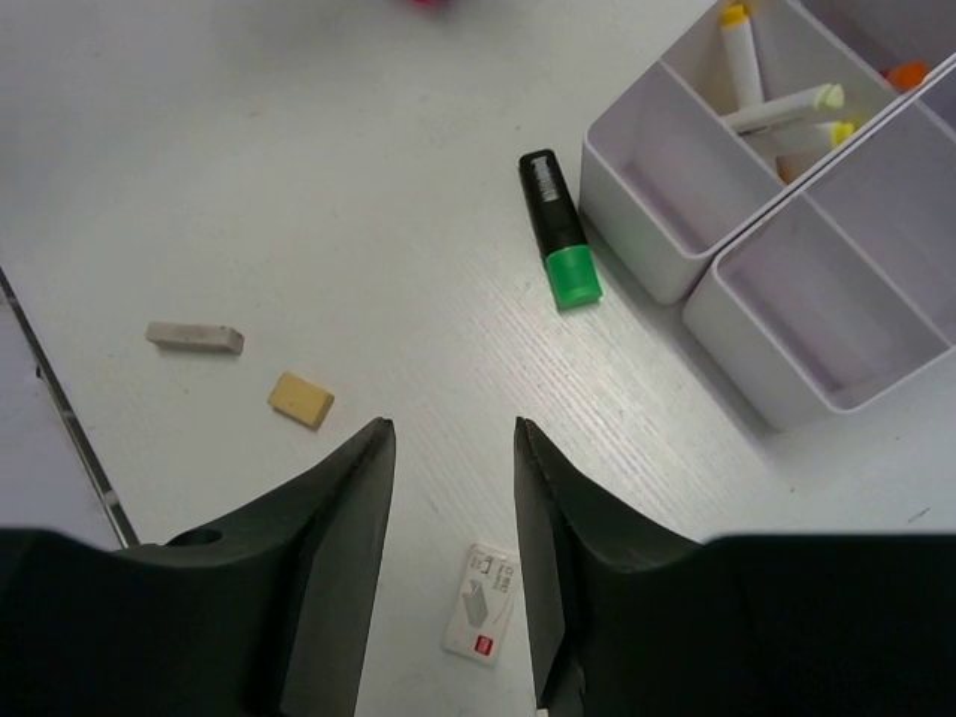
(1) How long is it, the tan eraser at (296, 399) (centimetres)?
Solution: 3
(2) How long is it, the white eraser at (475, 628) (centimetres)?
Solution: 6
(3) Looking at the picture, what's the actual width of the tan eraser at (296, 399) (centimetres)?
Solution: 2
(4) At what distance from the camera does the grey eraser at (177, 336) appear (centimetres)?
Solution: 35
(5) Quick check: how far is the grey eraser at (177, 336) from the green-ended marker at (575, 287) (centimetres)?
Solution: 24
